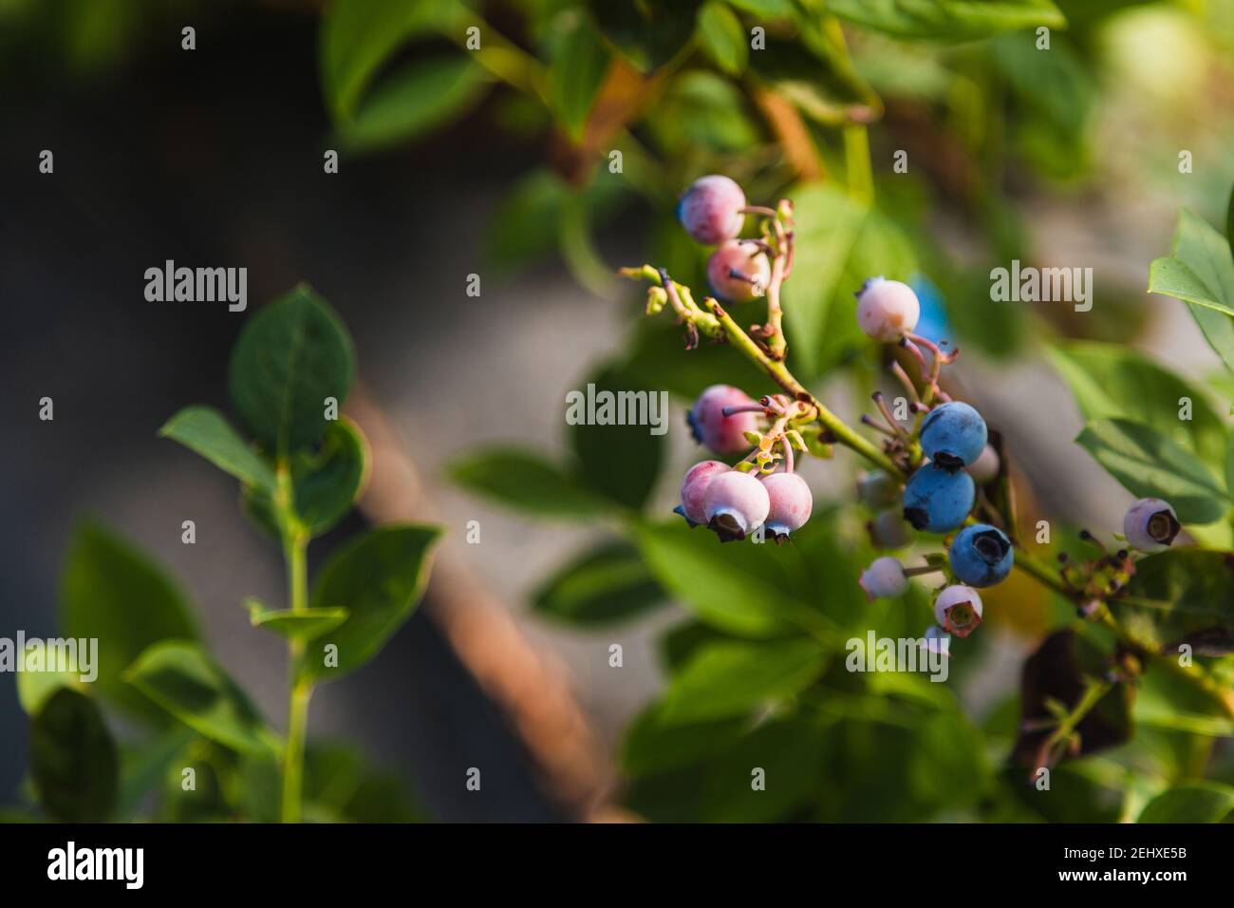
Q: How long is the berry cluster @ [904, 463] from one end to the other? Roughly is fine.
A: roughly 10cm
Q: The green leaf @ [756, 580] vs the berry cluster @ [904, 463], which is nearer the lens?
A: the berry cluster
Q: Test: the blurred green leaf @ [120, 609] width greater than 6cm?
A: no
Q: Could you tell me how far apart the green leaf @ [756, 580] and the blurred green leaf @ [120, 609] really are? Roughly is fine.
A: roughly 16cm
Q: Determine whether the green leaf @ [756, 580] is wider than 1cm.
A: yes
Q: Width of the berry cluster @ [904, 463] please. Roughly is fine.
A: roughly 5cm
